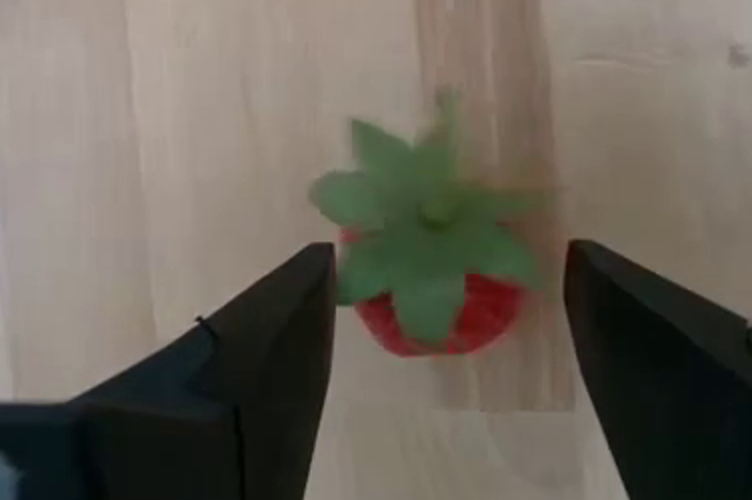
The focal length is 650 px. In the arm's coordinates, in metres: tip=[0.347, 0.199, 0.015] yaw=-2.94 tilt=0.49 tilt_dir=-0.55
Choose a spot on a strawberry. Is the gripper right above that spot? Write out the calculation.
Strawberry: at (425, 275)
Where the gripper would land: (453, 263)
Error right in the picture ~ -0.004 m
Error up in the picture ~ -0.001 m
Picture right, in the arm's axes = (cos(yaw), sin(yaw)) = (cos(-2.94), sin(-2.94)) = (-0.980, -0.200)
Picture up, in the arm's axes = (-sin(yaw), cos(yaw)) = (0.200, -0.980)
Move = error right * picture right + error up * picture up = -0.004 * (-0.980, -0.200) + (-0.001) * (0.200, -0.980) = (0.004, 0.002) m
Goal = tip + move = (0.347, 0.199) + (0.004, 0.002) = (0.351, 0.201) m
Distance to move = sqrt(0.004**2 + 0.002**2) = 0.004 m
Lined up (within 0.02 m)? 0.004 < 0.02, so yes
